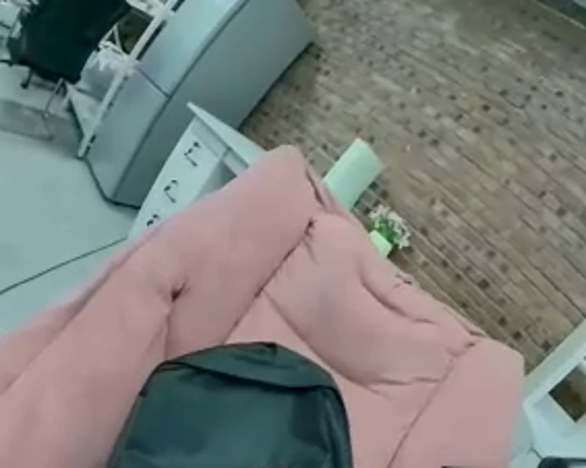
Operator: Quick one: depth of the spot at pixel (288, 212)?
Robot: approximately 0.52m
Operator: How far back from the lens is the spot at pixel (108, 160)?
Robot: approximately 1.86m
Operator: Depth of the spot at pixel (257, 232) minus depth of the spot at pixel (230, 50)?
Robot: approximately -1.21m
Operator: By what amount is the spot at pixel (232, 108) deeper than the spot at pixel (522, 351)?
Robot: approximately 0.95m
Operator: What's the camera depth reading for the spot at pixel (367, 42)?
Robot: approximately 1.76m
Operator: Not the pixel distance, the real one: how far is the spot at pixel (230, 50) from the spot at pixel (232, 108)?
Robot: approximately 0.35m
